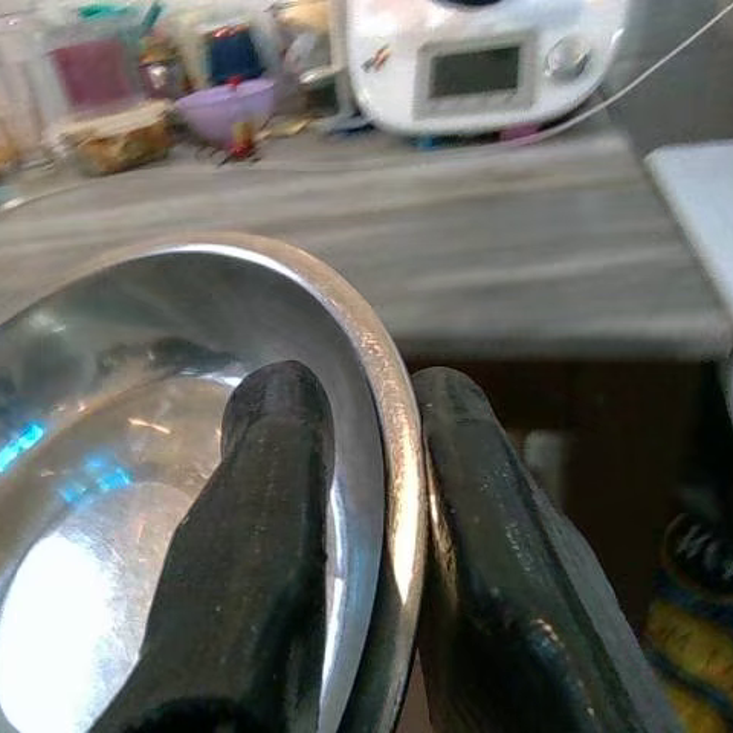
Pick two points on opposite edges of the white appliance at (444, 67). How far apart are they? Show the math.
Real size ≈ 26.0 cm
Opposite edges: (348, 67), (608, 67)
Size in the image = 608 - 348 = 260 px
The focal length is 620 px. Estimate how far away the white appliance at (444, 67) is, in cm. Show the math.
Depth = focal length · real size / size in the image = 620 · 26.0 / 260 = 62.0 cm
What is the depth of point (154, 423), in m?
0.163
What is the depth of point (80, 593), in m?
0.146
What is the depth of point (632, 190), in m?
0.439
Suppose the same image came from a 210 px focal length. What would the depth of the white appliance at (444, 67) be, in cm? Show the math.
Depth = focal length · real size / size in the image = 210 · 26.0 / 260 = 21.0 cm
